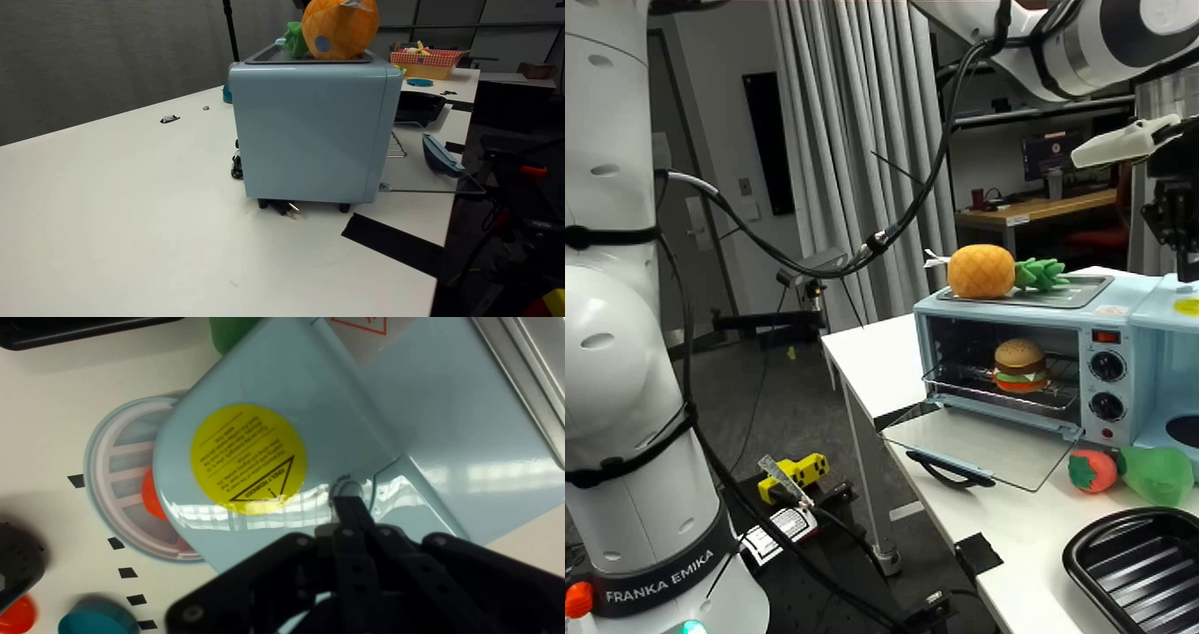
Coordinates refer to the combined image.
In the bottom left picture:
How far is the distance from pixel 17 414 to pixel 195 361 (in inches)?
9.47

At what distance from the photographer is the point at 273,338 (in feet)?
0.52

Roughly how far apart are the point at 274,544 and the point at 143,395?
0.34 m

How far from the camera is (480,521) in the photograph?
18.8 cm

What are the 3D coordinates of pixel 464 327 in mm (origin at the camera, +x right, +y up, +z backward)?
(85, 69, -153)

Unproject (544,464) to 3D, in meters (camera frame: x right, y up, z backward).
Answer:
(0.137, 0.006, -0.172)

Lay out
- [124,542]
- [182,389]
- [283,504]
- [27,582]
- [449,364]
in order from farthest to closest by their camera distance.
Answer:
[27,582]
[182,389]
[124,542]
[283,504]
[449,364]

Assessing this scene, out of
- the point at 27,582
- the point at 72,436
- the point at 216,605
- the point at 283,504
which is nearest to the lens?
the point at 216,605

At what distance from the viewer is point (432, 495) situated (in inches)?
7.17

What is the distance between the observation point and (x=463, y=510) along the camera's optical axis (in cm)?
18.6

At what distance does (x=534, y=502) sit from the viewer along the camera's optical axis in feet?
0.59

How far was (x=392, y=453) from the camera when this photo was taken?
0.570 ft

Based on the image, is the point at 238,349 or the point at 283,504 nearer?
the point at 238,349

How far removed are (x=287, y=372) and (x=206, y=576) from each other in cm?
39.5

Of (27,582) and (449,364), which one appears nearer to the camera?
(449,364)

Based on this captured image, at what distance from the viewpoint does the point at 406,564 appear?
0.10 metres

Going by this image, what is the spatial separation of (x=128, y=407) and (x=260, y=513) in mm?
100

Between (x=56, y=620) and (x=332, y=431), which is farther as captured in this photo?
(x=56, y=620)

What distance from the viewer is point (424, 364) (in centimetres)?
16.0

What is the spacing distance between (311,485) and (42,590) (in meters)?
0.55

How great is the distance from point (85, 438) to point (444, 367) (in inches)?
16.36

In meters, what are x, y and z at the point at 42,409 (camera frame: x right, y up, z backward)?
(-0.295, 0.081, -0.406)

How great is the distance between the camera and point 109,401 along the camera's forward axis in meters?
0.40
